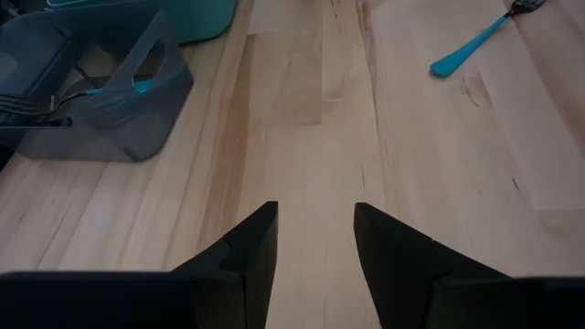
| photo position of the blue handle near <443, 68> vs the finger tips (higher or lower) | Higher. |
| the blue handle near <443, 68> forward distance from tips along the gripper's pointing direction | 7.2 inches. |
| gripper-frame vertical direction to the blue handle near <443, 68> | Up. |
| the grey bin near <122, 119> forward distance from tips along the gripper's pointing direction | 5.5 inches. |
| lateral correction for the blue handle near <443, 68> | Right 4.9 inches. |
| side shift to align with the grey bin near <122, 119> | Left 5.9 inches. |
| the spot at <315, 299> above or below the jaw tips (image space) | Below. |
